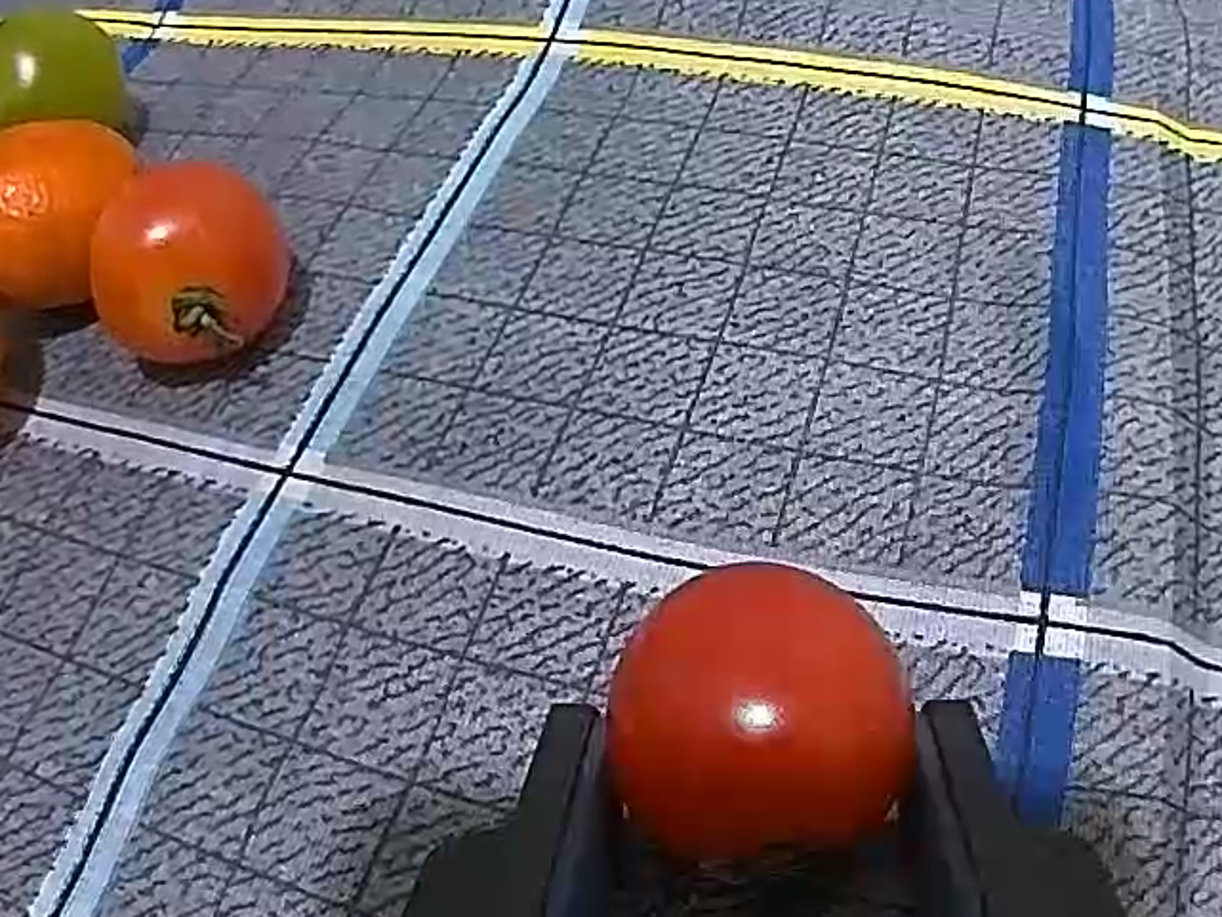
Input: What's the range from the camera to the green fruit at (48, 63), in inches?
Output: 7.2 inches
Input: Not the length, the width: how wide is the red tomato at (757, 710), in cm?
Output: 2.8 centimetres
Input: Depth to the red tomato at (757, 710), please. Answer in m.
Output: 0.103 metres
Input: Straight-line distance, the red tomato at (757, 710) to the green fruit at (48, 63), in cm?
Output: 18.2 centimetres
